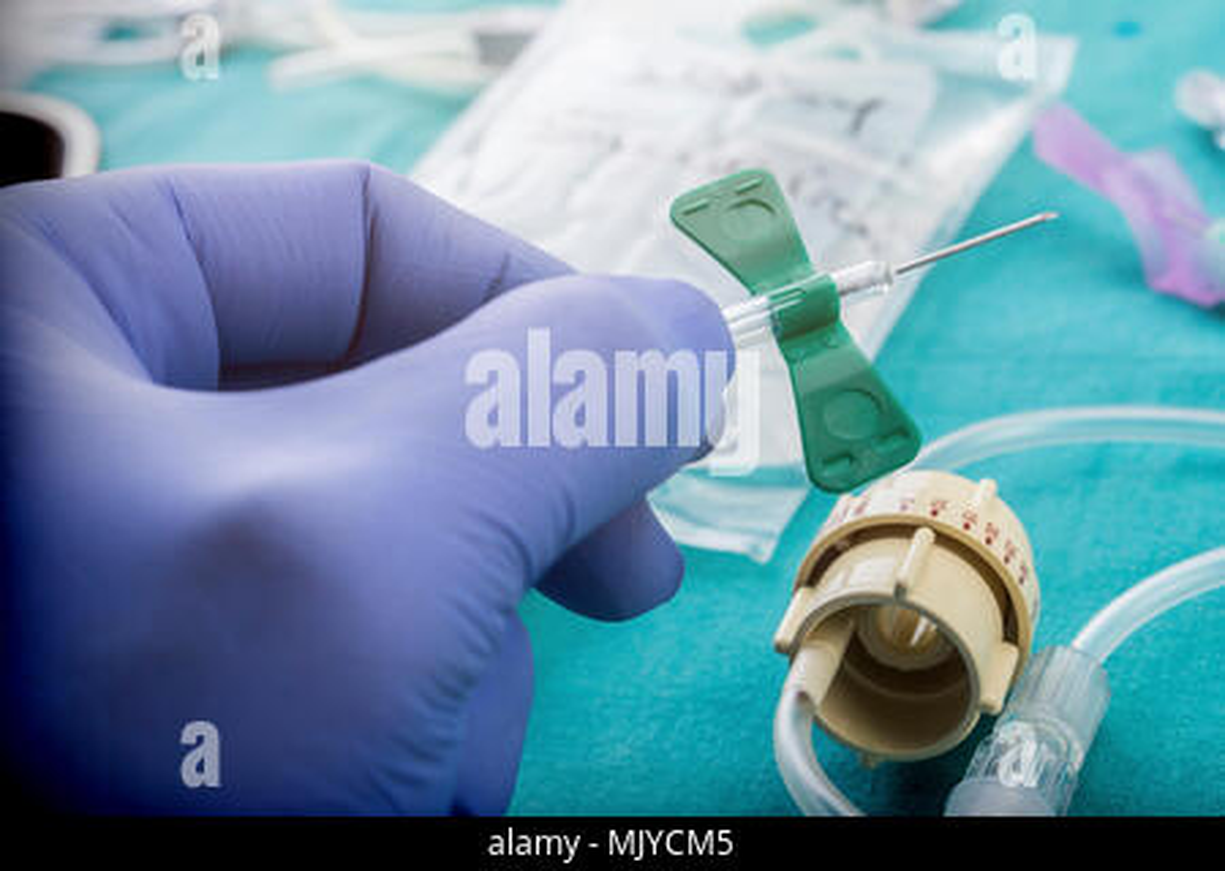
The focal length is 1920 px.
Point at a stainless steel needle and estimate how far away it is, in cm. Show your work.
Pixel: (973, 243)
Edges: (894, 270), (1057, 213)
Apparent span = √((1057 − 894)² + (270 − 213)²) = 173 px
True span ≈ 1.8 cm
Distance = focal length × true span ÷ apparent span = 1920 × 1.8 ÷ 173 = 20.0 cm
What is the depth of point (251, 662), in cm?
16.6
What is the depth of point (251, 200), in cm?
20.1
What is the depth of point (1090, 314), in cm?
26.4
